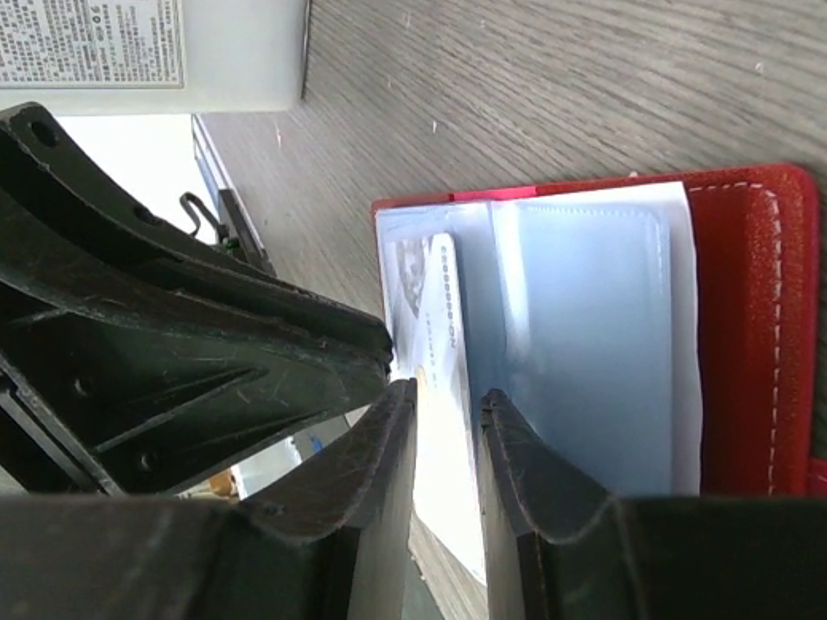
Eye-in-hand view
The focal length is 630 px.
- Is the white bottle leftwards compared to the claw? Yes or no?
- yes
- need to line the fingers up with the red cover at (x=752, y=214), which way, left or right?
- right
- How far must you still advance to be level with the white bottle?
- approx. 5.7 in
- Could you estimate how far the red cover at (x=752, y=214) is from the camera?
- approx. 3.4 in
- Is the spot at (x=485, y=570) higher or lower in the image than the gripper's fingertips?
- lower
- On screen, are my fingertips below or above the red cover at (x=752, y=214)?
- below
